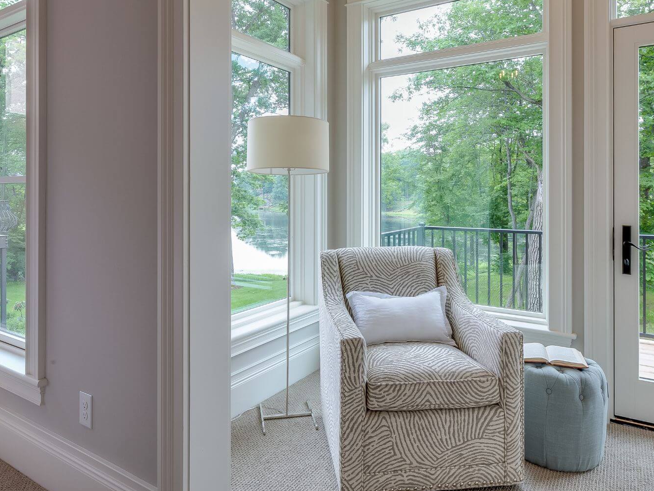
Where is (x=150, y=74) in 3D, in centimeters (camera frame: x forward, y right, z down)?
(135, -51, -50)

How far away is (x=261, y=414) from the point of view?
245cm

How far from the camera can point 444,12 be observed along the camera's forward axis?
2852 millimetres

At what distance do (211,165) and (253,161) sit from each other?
0.90 metres

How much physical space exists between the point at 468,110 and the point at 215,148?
6.46ft

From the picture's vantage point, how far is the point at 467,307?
220 centimetres

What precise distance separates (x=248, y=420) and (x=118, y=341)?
1.14m

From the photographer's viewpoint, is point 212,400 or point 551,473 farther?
point 551,473

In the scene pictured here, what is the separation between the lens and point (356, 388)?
1.71 metres

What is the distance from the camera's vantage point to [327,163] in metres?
2.30

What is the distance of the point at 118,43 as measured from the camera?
4.74 feet

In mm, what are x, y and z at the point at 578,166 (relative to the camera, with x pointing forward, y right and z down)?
(2407, 1333, -420)

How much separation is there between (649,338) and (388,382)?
60.5 inches

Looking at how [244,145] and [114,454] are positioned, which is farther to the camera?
[244,145]

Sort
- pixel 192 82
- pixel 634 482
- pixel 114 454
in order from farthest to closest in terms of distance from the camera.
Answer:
pixel 634 482
pixel 114 454
pixel 192 82

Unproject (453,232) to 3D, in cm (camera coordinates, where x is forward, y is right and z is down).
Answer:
(292, 81, -8)

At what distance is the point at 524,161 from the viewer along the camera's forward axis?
265 centimetres

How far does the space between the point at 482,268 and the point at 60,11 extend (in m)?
2.45

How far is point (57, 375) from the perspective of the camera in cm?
172

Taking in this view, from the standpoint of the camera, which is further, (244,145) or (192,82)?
(244,145)

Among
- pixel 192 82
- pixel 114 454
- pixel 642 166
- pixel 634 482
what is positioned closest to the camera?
pixel 192 82

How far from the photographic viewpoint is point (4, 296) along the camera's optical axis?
2.27 m

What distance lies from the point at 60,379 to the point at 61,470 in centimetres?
33
